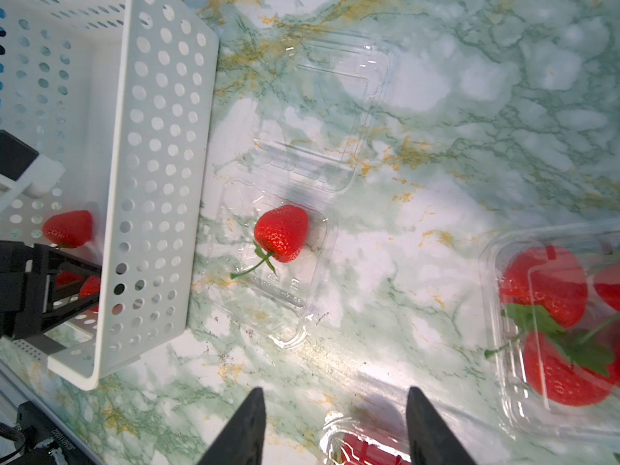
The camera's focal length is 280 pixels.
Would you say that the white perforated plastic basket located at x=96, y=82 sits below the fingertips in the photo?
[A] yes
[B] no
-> B
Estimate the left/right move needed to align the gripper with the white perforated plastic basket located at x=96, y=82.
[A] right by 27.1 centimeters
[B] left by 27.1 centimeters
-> B
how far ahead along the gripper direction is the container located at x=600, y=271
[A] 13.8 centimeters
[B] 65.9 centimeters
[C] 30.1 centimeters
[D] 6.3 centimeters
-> D
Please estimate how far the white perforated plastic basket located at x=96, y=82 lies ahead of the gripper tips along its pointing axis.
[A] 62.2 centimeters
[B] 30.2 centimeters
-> B
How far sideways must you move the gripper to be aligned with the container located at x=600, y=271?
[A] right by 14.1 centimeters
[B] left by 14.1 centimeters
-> A
